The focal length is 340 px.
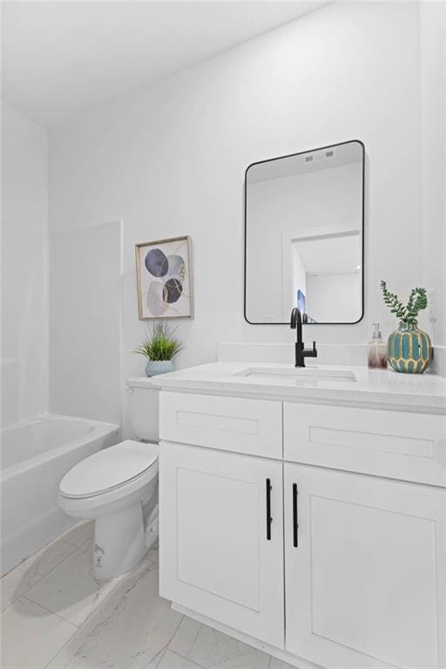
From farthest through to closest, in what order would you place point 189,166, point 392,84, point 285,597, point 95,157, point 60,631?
point 95,157 → point 189,166 → point 392,84 → point 60,631 → point 285,597

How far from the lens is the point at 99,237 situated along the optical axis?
227 cm

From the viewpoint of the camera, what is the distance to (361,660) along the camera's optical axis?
3.00 ft

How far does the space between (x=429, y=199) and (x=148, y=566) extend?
1.95 meters

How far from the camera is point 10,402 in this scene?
2.24m

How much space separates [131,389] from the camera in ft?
6.21

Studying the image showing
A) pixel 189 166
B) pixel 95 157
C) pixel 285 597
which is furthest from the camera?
pixel 95 157

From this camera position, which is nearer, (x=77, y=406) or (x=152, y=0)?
(x=152, y=0)

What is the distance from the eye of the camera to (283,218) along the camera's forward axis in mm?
1659

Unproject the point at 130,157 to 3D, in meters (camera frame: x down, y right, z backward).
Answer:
(-1.12, -0.59, -2.14)

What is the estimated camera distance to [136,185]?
6.96 ft

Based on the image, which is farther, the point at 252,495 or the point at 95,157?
the point at 95,157

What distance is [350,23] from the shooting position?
1.53 m

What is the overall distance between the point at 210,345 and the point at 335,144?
3.76ft

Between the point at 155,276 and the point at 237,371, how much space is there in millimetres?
952

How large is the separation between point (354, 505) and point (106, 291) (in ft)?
6.21

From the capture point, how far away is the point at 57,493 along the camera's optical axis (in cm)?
177

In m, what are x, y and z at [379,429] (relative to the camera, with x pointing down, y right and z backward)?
(0.25, 0.41, -0.89)

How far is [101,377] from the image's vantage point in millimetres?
2260

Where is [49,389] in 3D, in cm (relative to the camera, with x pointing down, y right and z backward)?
(41, -128, -249)

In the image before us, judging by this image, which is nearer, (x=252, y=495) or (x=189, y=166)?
(x=252, y=495)

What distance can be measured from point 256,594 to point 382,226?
1.47m

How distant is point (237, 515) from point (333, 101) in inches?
70.3
